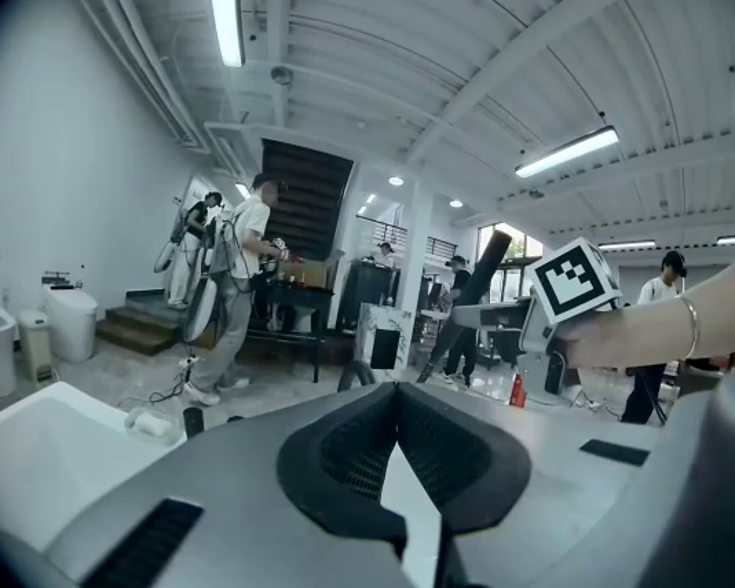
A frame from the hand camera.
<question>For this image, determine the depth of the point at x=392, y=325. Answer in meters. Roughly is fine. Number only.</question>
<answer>2.4</answer>
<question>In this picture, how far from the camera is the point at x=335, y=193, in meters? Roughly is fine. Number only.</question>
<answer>3.5</answer>
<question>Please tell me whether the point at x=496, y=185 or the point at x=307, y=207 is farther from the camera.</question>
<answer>point at x=307, y=207</answer>
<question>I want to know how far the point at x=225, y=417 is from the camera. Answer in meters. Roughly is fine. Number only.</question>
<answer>1.3</answer>
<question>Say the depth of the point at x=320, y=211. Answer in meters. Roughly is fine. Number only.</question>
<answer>3.9</answer>
